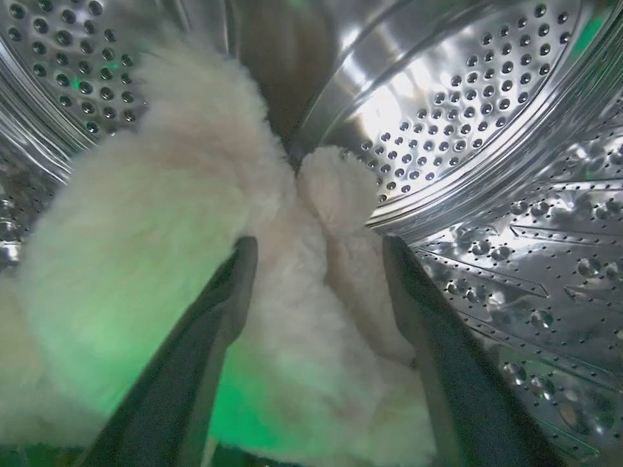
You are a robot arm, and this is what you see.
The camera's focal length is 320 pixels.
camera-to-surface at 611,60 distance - 23.0 cm
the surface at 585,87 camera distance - 24.5 cm
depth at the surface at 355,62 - 24.7 cm
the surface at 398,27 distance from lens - 23.3 cm
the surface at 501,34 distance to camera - 23.8 cm
